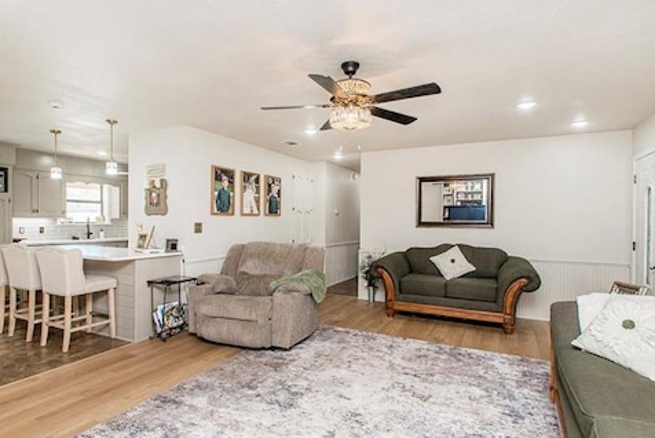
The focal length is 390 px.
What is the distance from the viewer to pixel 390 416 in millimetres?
2590

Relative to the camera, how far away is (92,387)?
287cm

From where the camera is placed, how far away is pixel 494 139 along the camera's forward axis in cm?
563

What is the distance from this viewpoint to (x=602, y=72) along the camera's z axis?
3.11 m

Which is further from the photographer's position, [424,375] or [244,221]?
[244,221]

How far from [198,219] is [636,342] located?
4.32m

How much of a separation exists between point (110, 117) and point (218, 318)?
2.57 m

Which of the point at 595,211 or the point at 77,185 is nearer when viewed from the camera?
the point at 595,211

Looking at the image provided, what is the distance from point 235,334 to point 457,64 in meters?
3.08

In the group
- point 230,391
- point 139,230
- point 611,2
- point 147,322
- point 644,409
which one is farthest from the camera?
point 139,230

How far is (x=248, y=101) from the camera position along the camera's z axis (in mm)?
3705

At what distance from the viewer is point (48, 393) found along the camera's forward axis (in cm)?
274

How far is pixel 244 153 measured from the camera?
568 cm

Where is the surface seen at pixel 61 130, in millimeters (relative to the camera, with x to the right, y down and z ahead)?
(-3457, -1146, 4819)

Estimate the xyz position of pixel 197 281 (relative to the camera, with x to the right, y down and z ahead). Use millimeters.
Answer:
(-1477, 710, 4261)

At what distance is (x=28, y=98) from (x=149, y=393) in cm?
297

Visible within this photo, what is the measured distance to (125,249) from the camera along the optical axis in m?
4.78

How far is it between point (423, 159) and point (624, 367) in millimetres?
4304

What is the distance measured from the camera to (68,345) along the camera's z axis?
11.9 ft

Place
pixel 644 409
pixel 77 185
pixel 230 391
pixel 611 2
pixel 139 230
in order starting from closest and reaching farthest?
pixel 644 409 → pixel 611 2 → pixel 230 391 → pixel 139 230 → pixel 77 185

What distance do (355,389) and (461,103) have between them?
2.81 metres

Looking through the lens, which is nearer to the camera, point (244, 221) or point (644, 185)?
point (644, 185)

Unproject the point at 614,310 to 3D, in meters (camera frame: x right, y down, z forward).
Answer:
(1.75, 0.57, 2.48)
